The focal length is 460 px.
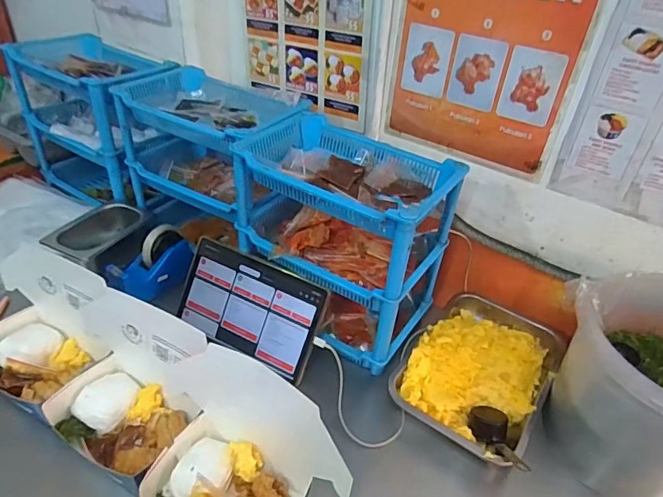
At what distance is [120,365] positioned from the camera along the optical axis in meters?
0.695

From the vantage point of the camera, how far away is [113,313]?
65.6 cm

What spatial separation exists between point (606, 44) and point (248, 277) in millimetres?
620

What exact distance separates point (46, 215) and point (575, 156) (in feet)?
3.337

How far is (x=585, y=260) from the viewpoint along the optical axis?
758 millimetres

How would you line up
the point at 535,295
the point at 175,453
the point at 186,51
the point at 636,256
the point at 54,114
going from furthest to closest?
the point at 54,114 → the point at 186,51 → the point at 535,295 → the point at 636,256 → the point at 175,453

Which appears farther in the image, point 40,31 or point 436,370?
point 40,31

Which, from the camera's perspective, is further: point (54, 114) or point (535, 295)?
point (54, 114)

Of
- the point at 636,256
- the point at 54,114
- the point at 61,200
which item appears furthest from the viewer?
the point at 54,114

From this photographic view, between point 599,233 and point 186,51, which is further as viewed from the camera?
point 186,51

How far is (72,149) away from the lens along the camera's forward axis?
106.4 cm

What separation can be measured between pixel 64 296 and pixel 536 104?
771 mm

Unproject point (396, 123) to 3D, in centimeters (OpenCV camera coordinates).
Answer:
(11.9, -22.9, 84.7)

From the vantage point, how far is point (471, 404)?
0.688m

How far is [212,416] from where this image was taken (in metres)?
0.628

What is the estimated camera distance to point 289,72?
91.4 cm

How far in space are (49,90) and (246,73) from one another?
0.678m

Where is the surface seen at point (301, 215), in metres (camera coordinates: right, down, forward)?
(-0.050, -0.055, 0.781)

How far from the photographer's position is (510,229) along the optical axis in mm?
819

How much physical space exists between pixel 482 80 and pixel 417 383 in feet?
1.588

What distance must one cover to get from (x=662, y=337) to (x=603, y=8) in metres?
0.479

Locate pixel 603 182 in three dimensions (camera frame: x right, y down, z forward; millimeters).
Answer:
(413, -100, 690)

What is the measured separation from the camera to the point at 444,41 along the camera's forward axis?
2.411 ft
